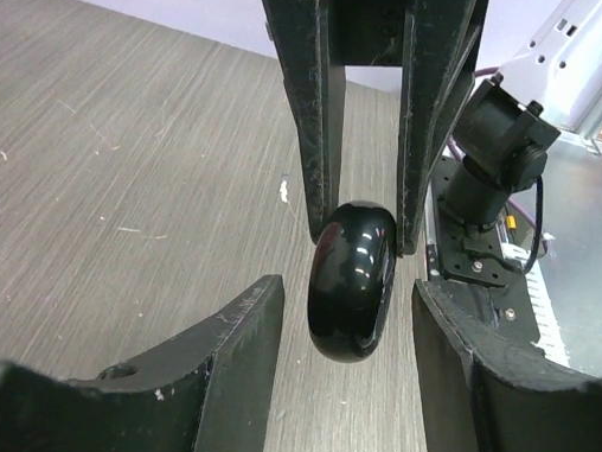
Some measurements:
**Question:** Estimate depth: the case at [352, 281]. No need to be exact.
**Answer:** 12 cm

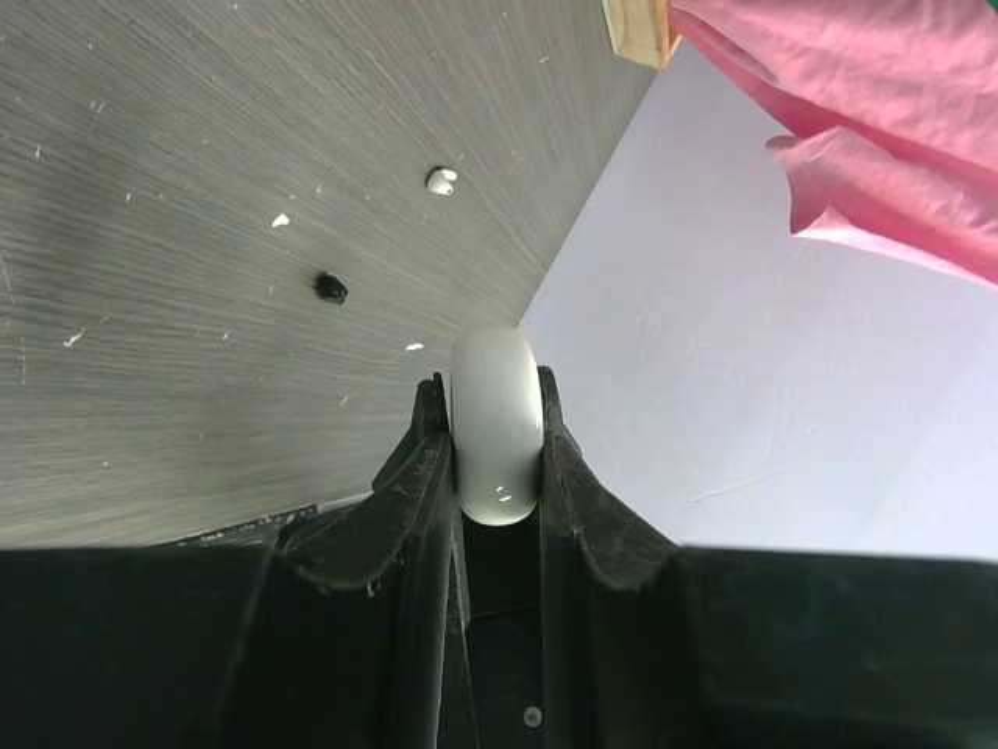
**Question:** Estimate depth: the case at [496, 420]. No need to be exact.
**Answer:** 13 cm

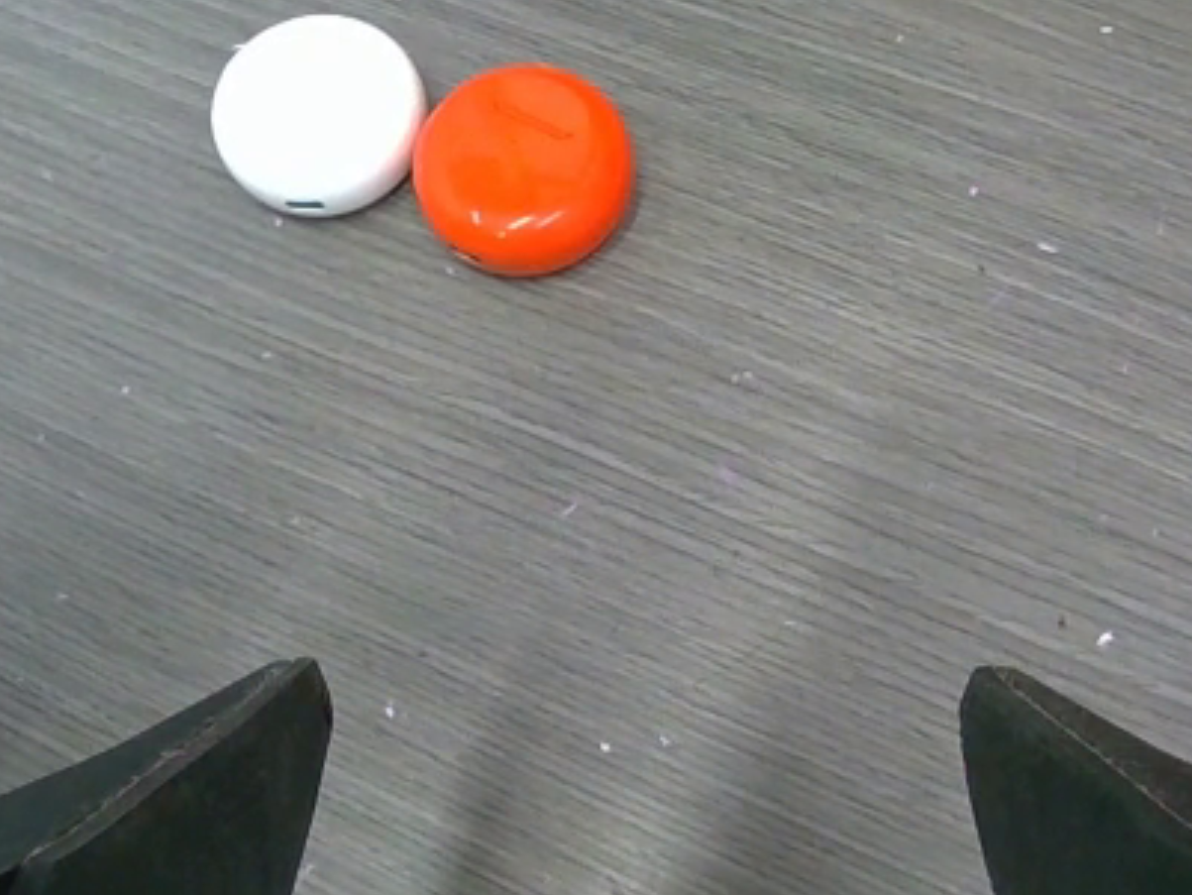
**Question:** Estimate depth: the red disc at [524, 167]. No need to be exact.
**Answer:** 25 cm

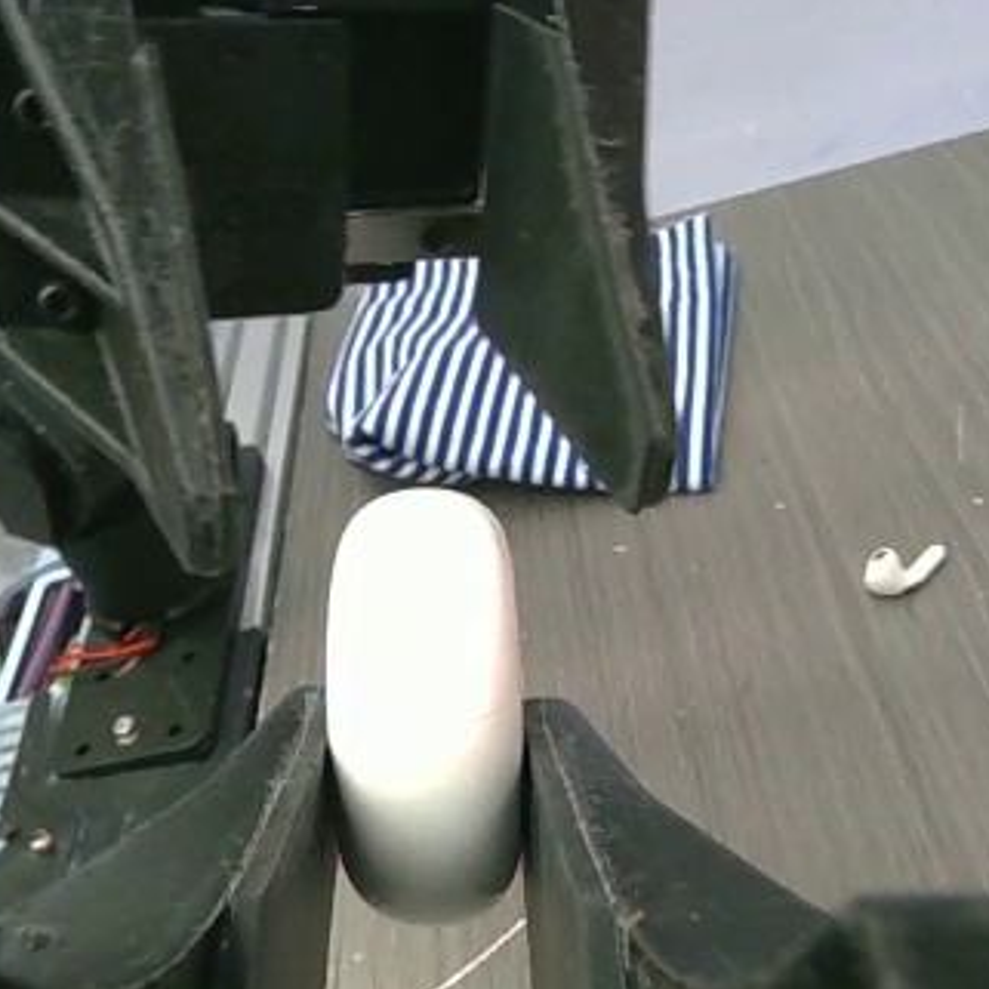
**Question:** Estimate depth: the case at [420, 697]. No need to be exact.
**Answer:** 12 cm

